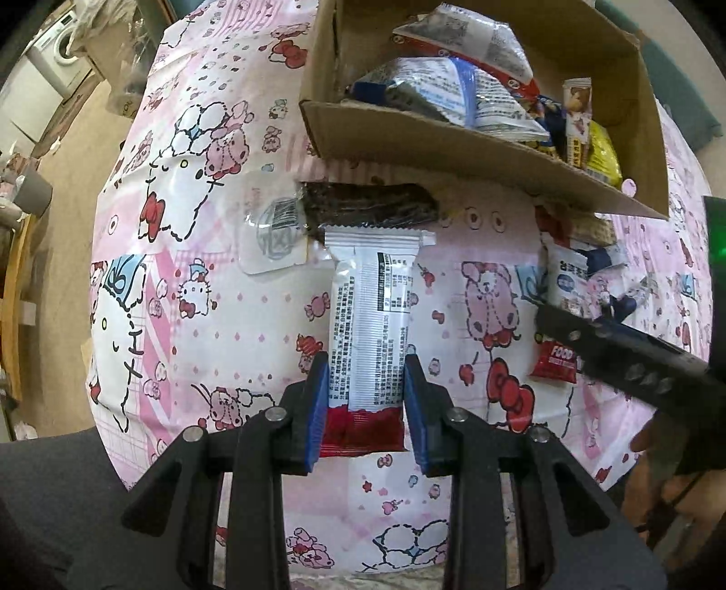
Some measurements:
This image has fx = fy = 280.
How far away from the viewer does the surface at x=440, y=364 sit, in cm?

approx. 16.5 centimeters

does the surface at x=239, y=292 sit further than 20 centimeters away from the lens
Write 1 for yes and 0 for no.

0

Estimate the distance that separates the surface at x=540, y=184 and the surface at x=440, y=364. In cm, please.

approx. 14.7 centimeters

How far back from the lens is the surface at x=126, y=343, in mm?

approx. 143 millimeters

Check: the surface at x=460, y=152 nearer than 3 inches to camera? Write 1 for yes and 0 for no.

0

